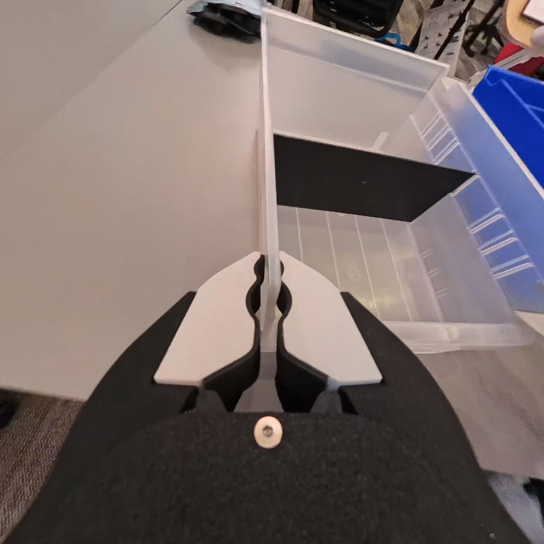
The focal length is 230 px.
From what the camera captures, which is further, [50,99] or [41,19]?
[41,19]

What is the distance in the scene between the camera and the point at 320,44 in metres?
0.240

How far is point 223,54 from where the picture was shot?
1.192 feet

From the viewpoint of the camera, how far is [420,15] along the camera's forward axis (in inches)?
134.58

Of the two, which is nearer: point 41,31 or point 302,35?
point 302,35

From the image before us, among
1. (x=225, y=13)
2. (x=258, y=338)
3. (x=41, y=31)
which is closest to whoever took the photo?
(x=258, y=338)

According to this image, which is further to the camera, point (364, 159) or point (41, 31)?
point (41, 31)

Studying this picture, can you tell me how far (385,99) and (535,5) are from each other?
28.5 cm

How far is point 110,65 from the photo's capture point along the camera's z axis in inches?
11.72

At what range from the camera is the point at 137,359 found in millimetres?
68

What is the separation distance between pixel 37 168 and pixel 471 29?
548.9 centimetres

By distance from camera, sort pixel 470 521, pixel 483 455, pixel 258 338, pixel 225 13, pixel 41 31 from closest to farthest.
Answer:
1. pixel 470 521
2. pixel 258 338
3. pixel 483 455
4. pixel 41 31
5. pixel 225 13

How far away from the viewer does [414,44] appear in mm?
1880

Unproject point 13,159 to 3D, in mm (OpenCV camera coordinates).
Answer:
(-235, -102, 210)

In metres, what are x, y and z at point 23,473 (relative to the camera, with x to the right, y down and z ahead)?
(-0.626, 0.510, 0.581)

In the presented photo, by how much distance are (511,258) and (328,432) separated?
226 millimetres

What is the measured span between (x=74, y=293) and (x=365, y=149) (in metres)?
0.365

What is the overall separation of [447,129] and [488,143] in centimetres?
5.3

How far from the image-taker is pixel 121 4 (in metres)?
0.382

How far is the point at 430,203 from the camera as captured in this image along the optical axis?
9.73 inches

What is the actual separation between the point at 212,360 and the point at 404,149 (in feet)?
1.123

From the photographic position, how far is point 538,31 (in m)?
0.335

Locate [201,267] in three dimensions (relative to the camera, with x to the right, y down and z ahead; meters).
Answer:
(-0.061, -0.003, 0.199)
